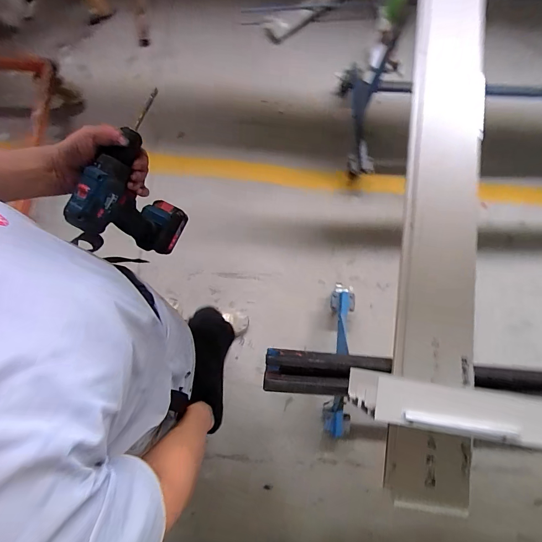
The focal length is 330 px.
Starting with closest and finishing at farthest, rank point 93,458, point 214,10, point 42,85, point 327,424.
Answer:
point 93,458 < point 327,424 < point 42,85 < point 214,10

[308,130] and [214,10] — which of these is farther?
[214,10]

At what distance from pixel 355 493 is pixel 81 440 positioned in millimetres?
1515

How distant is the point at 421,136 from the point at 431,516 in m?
1.677

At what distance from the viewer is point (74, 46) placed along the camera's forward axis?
6.197 feet

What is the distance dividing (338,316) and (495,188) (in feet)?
3.619

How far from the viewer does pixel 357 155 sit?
5.394ft

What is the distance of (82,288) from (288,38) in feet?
7.121

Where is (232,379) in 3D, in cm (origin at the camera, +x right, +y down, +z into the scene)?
(-17.6, 49.0, 147.0)

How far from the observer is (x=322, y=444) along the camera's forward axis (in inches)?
57.56

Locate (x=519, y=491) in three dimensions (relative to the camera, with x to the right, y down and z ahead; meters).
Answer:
(1.072, 0.953, 1.405)

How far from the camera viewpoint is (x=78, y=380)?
24.3cm

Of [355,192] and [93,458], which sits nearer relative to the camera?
[93,458]

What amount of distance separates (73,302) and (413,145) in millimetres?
1715

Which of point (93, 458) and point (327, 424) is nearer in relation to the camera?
point (93, 458)

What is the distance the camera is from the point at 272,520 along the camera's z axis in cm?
137.7

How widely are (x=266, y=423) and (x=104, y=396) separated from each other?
130.3cm

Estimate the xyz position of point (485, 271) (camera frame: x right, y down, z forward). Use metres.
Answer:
(1.166, 0.005, 1.773)

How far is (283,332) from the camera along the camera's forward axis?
1.511 metres

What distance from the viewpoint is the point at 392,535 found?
136.2 cm

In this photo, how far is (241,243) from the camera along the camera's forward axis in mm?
1608

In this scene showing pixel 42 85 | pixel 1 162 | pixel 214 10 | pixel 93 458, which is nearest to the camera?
pixel 93 458

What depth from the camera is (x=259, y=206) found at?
167.9cm
